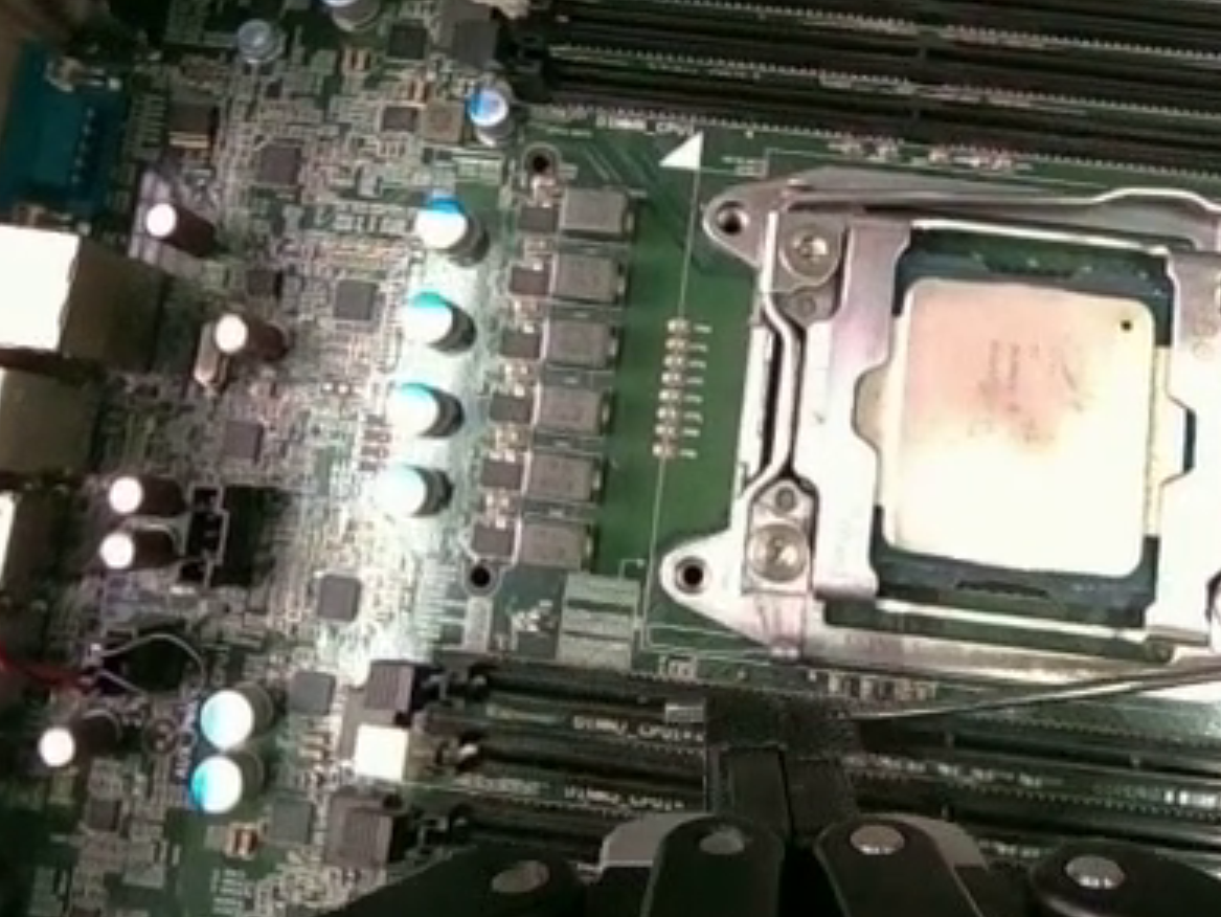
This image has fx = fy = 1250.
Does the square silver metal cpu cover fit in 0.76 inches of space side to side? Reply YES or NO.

NO

